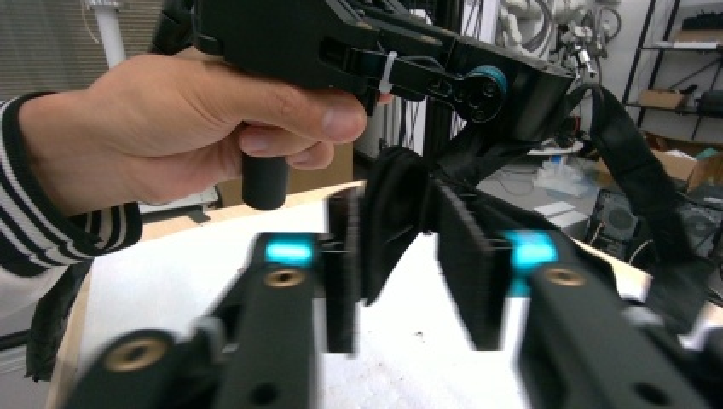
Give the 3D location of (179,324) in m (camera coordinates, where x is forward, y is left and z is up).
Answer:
(0.337, 0.167, -0.111)

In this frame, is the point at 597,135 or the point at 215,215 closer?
the point at 597,135

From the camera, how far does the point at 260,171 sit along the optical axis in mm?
184

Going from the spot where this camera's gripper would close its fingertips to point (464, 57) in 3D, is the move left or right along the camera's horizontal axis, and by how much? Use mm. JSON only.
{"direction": "right", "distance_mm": 25}

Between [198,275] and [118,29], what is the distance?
6.286 ft

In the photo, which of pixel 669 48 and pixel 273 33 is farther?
pixel 669 48

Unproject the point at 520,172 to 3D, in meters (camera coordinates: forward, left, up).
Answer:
(2.643, -1.135, 0.220)

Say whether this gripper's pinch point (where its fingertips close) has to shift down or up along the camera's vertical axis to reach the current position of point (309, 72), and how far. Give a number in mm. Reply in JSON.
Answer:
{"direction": "up", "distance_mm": 49}

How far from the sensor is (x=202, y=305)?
0.359m

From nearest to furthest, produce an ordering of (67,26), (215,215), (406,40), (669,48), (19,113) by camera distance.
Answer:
(406,40) < (19,113) < (215,215) < (669,48) < (67,26)

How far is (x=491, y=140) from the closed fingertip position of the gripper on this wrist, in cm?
4.8

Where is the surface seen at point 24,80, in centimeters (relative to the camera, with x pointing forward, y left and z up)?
(257.7, 236.0, 86.0)

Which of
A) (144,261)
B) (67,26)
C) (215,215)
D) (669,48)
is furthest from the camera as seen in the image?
(67,26)

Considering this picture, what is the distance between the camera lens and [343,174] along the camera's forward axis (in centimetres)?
211.5

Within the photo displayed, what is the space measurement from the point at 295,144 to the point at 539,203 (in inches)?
90.13

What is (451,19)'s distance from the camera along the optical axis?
50.07 inches

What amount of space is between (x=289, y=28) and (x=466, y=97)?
0.195ft

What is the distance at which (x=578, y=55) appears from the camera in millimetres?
2592

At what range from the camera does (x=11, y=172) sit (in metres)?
0.138

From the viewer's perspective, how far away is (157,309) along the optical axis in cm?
35.6

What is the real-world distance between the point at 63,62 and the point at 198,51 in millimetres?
3386

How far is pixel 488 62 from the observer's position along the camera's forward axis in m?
0.121

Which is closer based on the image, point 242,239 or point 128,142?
point 128,142

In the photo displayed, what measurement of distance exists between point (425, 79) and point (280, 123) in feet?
0.178

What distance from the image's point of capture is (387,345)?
0.315 meters

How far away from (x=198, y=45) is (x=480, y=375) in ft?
0.946

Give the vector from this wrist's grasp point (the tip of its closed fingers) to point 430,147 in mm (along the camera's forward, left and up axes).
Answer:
(1334, -258, 226)
